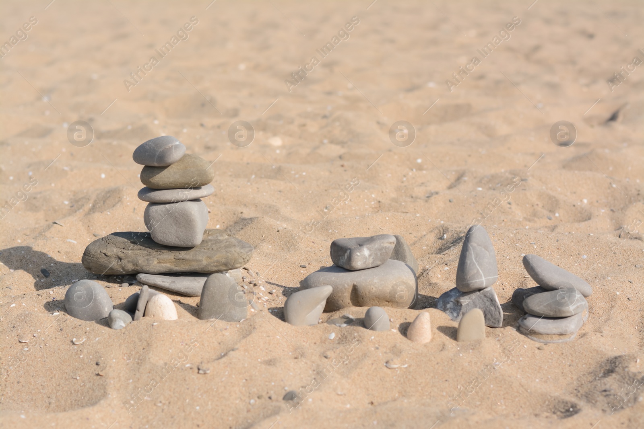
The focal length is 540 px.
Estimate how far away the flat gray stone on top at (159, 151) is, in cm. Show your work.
Edge pixels: (132, 158), (184, 145)
Physical size ≈ 32.8 cm
Size in pixels = √((184 − 132)² + (158 − 145)²) = 54 px
Depth = focal length × physical size / size in pixels = 540 × 32.8 / 54 = 328.0 cm
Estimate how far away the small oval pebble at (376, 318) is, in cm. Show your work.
Edge pixels: (363, 319), (389, 319)
Physical size ≈ 14.3 cm
Size in pixels = 389 − 363 = 26 px
Depth = focal length × physical size / size in pixels = 540 × 14.3 / 26 = 297.0 cm
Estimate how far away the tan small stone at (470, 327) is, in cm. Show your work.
Edge pixels: (471, 309), (471, 340)
Physical size ≈ 17.5 cm
Size in pixels = 340 − 309 = 31 px
Depth = focal length × physical size / size in pixels = 540 × 17.5 / 31 = 304.8 cm
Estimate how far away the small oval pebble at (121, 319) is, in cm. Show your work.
Edge pixels: (107, 319), (132, 319)
Physical size ≈ 13.8 cm
Size in pixels = 132 − 107 = 25 px
Depth = focal length × physical size / size in pixels = 540 × 13.8 / 25 = 298.1 cm
